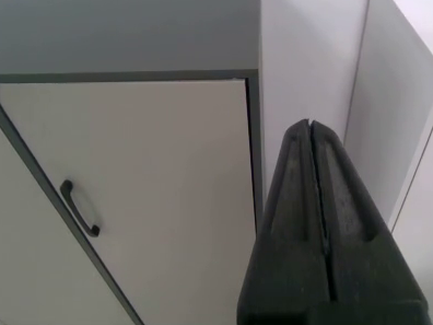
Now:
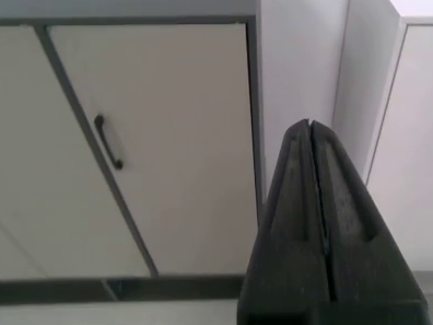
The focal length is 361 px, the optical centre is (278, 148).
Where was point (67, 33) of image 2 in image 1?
[17, 91]
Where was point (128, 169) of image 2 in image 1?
[105, 234]
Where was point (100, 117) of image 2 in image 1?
[68, 183]
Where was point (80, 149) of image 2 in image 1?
[46, 215]
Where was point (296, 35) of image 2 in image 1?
[303, 65]
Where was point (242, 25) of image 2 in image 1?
[241, 80]
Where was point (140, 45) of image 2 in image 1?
[111, 104]
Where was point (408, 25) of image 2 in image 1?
out of view
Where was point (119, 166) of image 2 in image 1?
[95, 233]
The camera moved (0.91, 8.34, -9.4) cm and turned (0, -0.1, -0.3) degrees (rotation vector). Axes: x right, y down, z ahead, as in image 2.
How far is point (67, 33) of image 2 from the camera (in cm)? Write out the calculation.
Same point in image 1: (17, 91)
Lens distortion: small
Without the rotation = (17, 91) rotated by (0, 0.1, 0.3) degrees = (18, 90)
Shift in y = 90 − 33 = 57 px
Pixels from centre = 90 − 148 = -58 px
Depth = (focal length × move down − pixels from centre × move ahead) ÷ shift = (361 × 8.34 − (-58) × (-9.4)) ÷ 57 = (3010.74 − 545.2) ÷ 57 = 2465.54 ÷ 57 = 43.3 cm
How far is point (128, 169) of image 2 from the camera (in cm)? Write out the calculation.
Same point in image 1: (105, 234)
Lens distortion: small
Without the rotation = (105, 234) rotated by (0, 0.1, 0.3) degrees = (105, 233)
Shift in y = 233 − 169 = 64 px
Pixels from centre = 233 − 148 = 85 px
Depth = (focal length × move down − pixels from centre × move ahead) ÷ shift = (361 × 8.34 − 85 × (-9.4)) ÷ 64 = (3010.74 − (-799)) ÷ 64 = 3809.74 ÷ 64 = 59.5 cm
